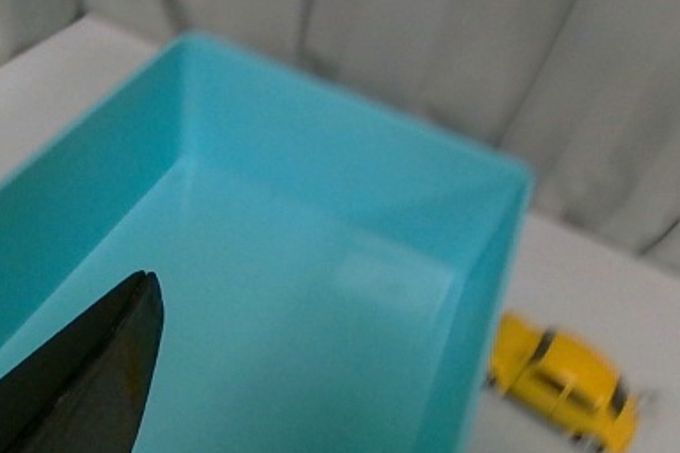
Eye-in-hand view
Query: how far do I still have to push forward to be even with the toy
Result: 19.5 cm
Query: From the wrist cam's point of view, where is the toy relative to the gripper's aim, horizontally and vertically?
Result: Right by 10.0 cm; down by 25.6 cm
